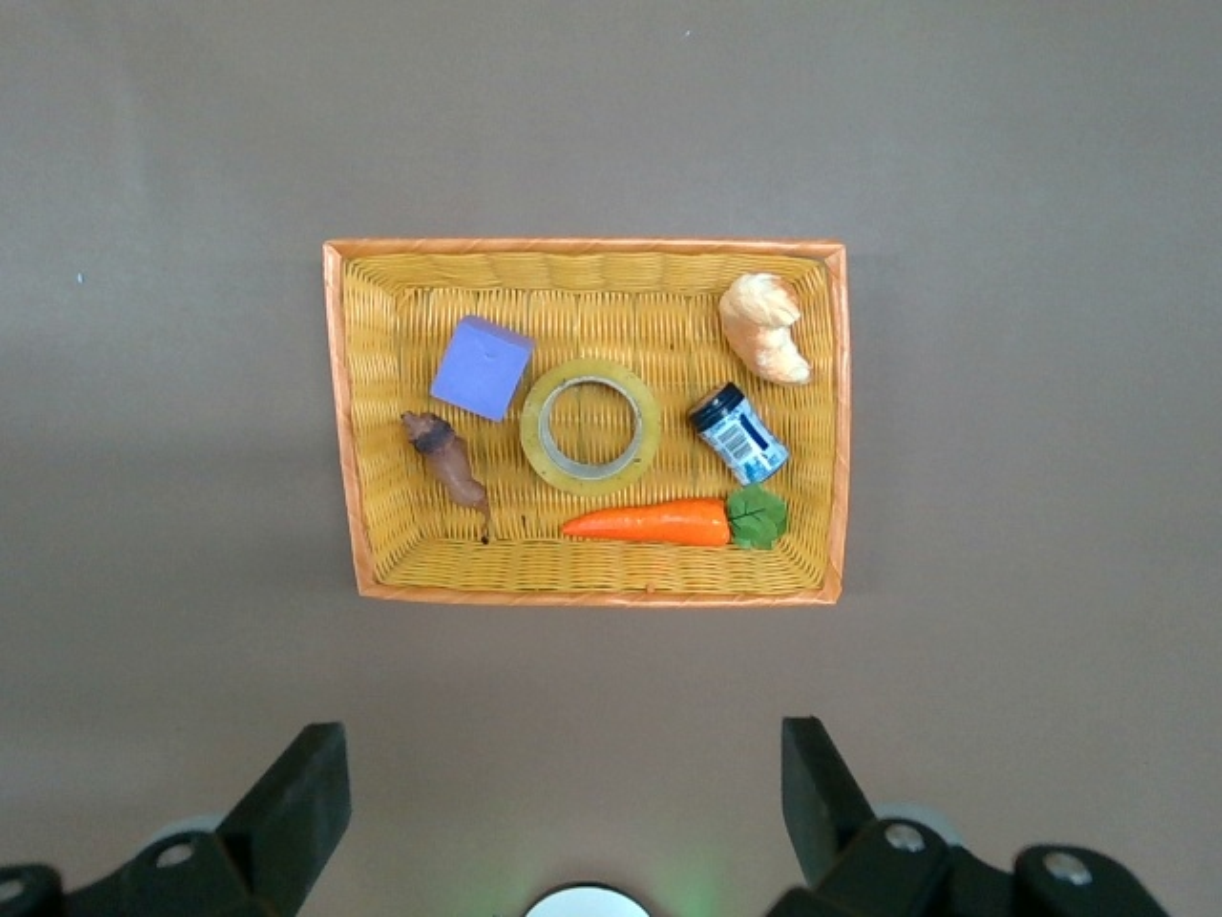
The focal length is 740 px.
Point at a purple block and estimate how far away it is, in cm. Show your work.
Location: (485, 358)
Opposite edges: (465, 408), (499, 327)
Span in pixels = sqrt((499 - 465)**2 + (408 - 327)**2) = 88 px
Real span ~ 6.8 cm
Depth = focal length * real span / span in pixels = 740 * 6.8 / 88 = 57.2 cm
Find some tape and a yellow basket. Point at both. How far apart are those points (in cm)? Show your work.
Tape: pixel (558, 469), depth ~ 60.1 cm
Yellow basket: pixel (625, 300), depth ~ 61.4 cm
Gap across the image ~ 15.0 cm
Depth gap = 61.4 - 60.1 = 1.3 cm
Straight-line distance = sqrt(gap across the image**2 + depth gap**2) = sqrt(15.0**2 + 1.3**2) = 15.1 cm
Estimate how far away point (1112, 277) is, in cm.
60.7
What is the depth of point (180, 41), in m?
0.592
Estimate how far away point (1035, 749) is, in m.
0.680
